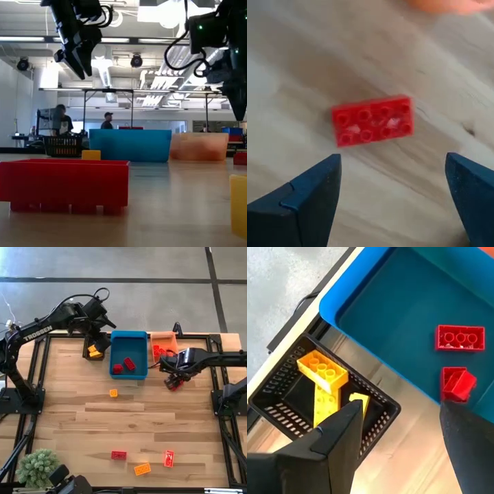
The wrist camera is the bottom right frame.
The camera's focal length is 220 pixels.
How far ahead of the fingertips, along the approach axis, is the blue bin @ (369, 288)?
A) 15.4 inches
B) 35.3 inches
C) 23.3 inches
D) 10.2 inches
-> D) 10.2 inches
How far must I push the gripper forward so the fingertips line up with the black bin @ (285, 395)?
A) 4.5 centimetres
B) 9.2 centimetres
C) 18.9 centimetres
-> C) 18.9 centimetres
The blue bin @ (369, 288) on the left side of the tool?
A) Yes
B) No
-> A) Yes
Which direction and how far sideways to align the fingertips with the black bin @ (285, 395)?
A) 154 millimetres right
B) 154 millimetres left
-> B) 154 millimetres left
